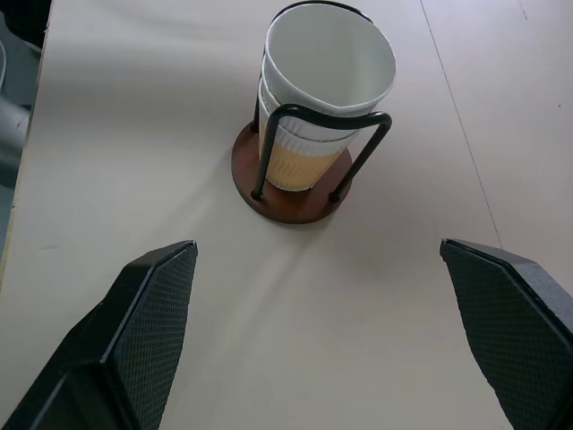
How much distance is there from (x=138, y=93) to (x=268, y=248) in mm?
177

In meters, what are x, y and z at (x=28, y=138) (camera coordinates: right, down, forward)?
(-0.197, -0.060, 0.271)

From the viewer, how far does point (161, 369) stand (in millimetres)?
73

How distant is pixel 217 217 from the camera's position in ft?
0.913

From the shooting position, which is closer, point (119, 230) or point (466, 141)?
point (119, 230)

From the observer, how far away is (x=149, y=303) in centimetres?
6.9

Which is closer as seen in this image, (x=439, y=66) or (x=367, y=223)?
(x=367, y=223)

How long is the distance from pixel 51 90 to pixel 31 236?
0.127 m

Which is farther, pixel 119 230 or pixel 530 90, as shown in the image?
pixel 530 90

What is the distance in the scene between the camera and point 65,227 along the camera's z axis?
0.254 m

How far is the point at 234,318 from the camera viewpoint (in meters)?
0.252

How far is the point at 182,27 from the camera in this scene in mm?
335

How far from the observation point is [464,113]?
36.8cm

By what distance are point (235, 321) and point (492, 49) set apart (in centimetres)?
42.6

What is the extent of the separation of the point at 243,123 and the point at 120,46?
0.133 m

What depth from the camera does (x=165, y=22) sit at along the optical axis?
1.097 ft

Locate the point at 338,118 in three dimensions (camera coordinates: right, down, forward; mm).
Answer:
(29, -49, 178)

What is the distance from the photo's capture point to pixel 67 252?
24.9 centimetres

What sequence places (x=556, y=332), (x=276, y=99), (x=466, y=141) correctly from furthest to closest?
(x=466, y=141) → (x=276, y=99) → (x=556, y=332)

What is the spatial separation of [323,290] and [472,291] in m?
0.191

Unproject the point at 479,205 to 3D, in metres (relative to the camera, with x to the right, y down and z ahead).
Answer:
(0.183, -0.009, 0.327)

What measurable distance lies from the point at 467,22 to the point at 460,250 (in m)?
0.451

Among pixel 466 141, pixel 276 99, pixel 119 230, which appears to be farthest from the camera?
pixel 466 141
